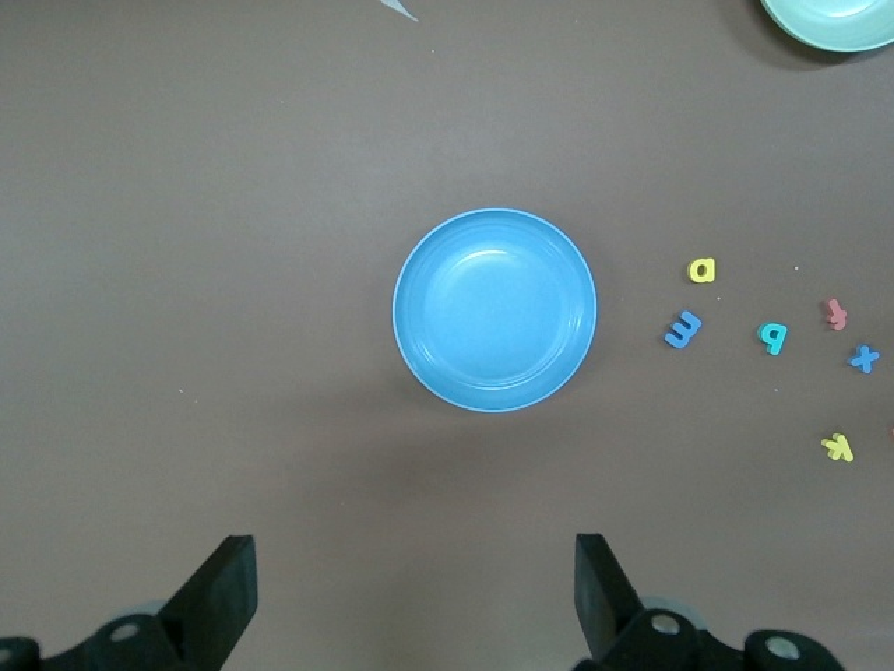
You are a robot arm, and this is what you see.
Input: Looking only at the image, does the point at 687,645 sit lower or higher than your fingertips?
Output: lower
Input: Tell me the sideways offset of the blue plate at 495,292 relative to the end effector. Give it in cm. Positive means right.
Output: 5
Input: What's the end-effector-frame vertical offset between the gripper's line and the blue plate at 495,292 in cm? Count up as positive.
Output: 8
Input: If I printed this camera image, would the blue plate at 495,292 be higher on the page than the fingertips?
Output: yes
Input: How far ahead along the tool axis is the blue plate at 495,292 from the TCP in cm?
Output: 38
